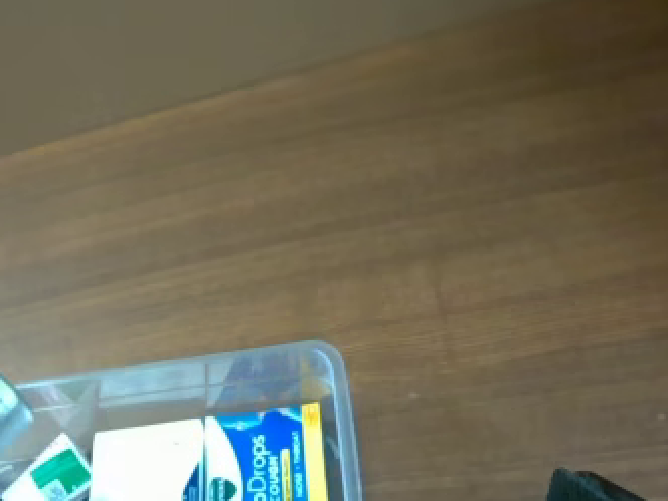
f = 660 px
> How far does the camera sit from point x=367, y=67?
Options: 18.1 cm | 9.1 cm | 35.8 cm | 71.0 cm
71.0 cm
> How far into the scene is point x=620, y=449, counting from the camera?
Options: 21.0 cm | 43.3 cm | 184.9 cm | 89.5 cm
43.3 cm
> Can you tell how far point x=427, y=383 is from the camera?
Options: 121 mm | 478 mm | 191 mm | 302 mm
478 mm
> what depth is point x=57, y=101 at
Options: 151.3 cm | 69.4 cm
69.4 cm
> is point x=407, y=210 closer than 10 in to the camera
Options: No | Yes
No
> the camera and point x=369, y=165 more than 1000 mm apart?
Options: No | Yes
No
